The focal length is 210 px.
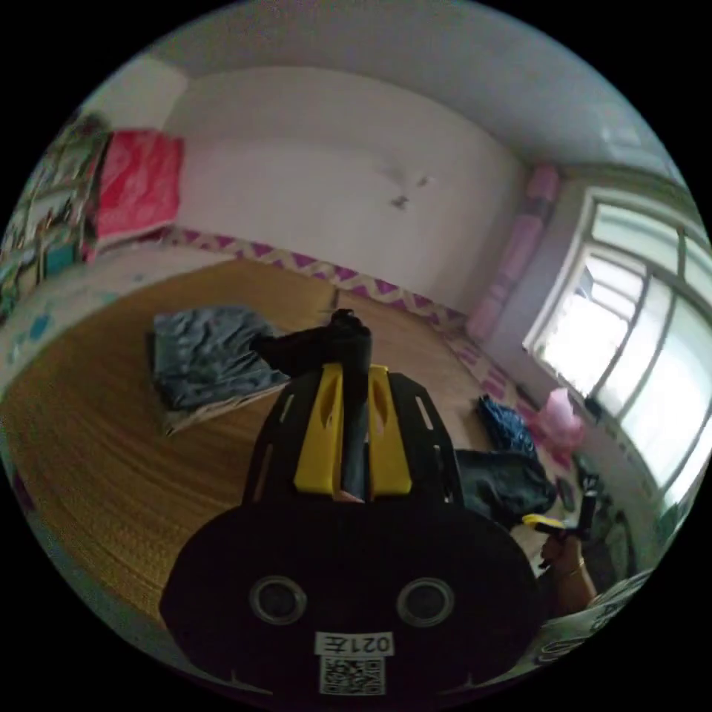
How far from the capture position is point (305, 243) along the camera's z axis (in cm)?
164.3

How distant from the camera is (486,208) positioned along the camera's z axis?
4.907ft

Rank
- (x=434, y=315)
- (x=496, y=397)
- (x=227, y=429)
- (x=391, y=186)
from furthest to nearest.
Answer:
(x=434, y=315) → (x=391, y=186) → (x=496, y=397) → (x=227, y=429)

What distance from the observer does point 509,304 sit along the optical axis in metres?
1.66

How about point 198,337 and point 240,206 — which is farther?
point 240,206

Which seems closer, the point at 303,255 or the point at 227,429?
the point at 227,429

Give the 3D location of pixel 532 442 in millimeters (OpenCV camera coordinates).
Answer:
(780, 358, 709)

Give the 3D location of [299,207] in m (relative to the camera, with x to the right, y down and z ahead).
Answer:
(-0.500, -1.318, 1.462)

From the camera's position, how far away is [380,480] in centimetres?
6.2

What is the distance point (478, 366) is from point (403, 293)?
988 millimetres

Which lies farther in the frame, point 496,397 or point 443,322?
point 443,322

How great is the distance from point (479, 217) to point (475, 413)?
6.225ft

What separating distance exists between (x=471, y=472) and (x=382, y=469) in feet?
2.07

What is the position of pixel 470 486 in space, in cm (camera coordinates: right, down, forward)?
(31.4, 34.7, 47.7)

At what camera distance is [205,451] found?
1.091ft

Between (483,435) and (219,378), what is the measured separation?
0.90 meters

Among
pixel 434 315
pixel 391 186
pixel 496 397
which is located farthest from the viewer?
pixel 434 315

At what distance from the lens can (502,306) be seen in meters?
1.71

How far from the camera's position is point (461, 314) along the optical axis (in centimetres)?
210.9

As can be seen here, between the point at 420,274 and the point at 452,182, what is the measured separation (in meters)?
0.97

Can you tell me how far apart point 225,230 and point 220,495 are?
209.2cm

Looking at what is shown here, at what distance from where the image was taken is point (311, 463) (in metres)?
0.07

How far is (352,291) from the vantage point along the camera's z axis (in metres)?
1.86
